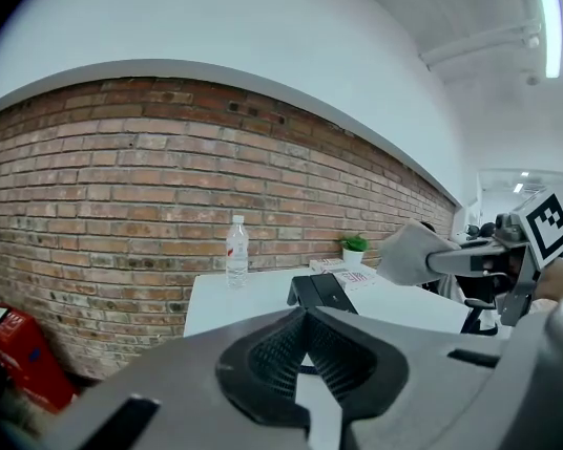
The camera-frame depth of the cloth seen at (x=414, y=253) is 0.179 meters.
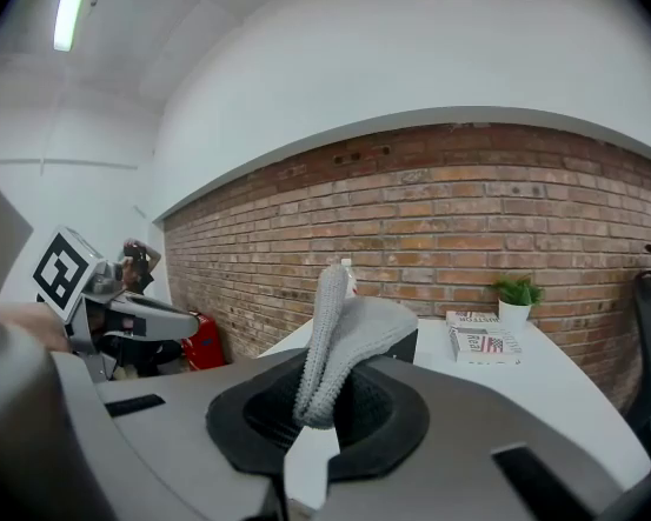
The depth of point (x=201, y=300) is 1.342 meters.
